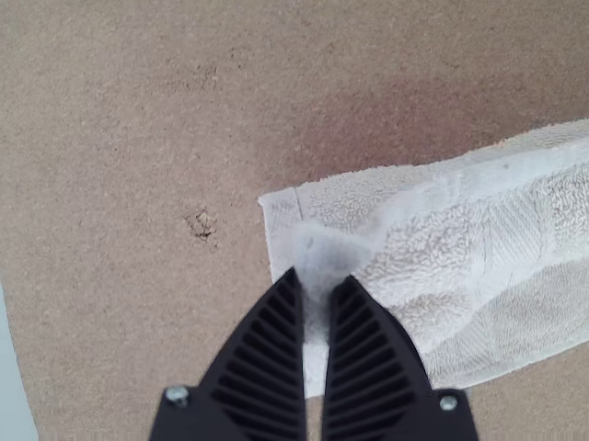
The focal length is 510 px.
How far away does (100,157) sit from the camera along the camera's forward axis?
8.73 inches

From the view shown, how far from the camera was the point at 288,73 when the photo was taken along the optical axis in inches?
8.93

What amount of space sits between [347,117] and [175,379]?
14.7 centimetres

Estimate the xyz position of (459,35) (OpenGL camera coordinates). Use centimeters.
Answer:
(7.3, 9.9, -23.3)

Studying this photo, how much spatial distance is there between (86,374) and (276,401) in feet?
0.567

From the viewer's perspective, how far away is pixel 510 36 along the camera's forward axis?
9.23 inches

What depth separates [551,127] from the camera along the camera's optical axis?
0.762 ft

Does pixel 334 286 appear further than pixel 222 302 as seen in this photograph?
No

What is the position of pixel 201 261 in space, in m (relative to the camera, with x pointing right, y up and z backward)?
(-0.052, -0.014, -0.224)

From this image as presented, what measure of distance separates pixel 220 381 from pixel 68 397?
0.599 feet

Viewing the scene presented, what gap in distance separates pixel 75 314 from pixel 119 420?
58 millimetres

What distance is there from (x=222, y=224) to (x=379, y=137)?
82 millimetres

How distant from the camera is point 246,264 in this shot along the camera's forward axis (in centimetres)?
22.5

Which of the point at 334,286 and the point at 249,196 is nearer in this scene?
the point at 334,286

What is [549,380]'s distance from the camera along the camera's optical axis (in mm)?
236

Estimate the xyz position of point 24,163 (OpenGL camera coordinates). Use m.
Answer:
(-0.152, 0.035, -0.220)

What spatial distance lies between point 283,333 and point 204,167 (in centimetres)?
13.4

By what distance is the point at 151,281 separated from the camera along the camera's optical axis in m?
0.223

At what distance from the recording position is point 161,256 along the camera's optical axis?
22.3cm

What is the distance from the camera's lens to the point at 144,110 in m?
0.223

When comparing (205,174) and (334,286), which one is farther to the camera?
(205,174)
